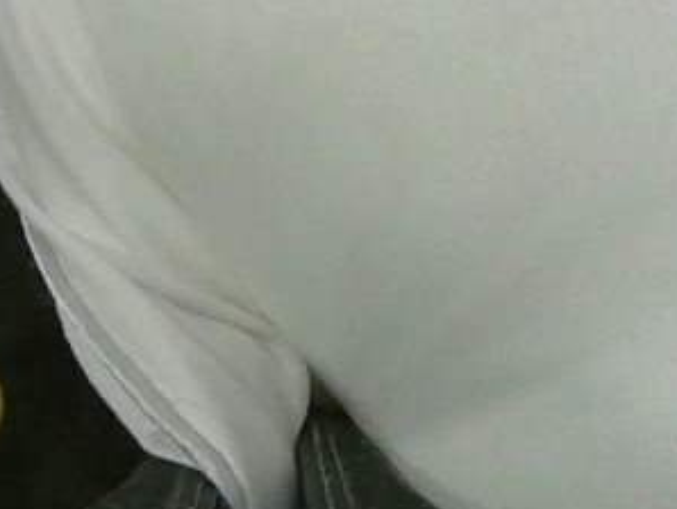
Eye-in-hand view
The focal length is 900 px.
<question>How far are the spot at pixel (353, 285) and the spot at pixel (323, 128) from each other? [millimeters] No need to be exact.</question>
<answer>23 mm</answer>
<question>What distance is the spot at pixel (51, 117) from the camera at? [millimeters] No need to be exact.</question>
<answer>122 mm</answer>
<question>The spot at pixel (214, 382) closer than 51 mm to the lens? Yes or no?</question>
<answer>No</answer>
<question>Quick one: depth of the spot at pixel (53, 364)? [millimeters] No need to be exact.</question>
<answer>377 mm</answer>
<question>Roughly how far is the spot at pixel (51, 117) from the spot at pixel (53, 364) in the actual scene? [millimeters] No need to be exact.</question>
<answer>277 mm</answer>
